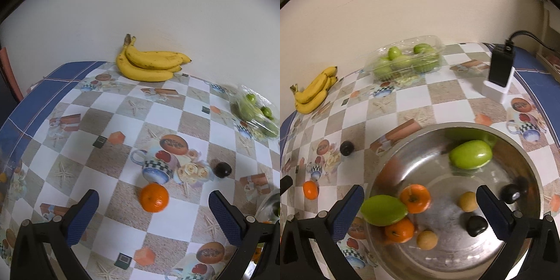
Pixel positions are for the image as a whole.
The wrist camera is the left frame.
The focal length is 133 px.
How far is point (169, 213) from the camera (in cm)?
18.0
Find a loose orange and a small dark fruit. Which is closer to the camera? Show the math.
Loose orange: at (154, 198), depth ≈ 15.9 cm
Small dark fruit: at (222, 169), depth ≈ 19.8 cm
Depths: 15.9 < 19.8
Closer: loose orange
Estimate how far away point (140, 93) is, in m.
0.30
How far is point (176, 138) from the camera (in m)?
0.24
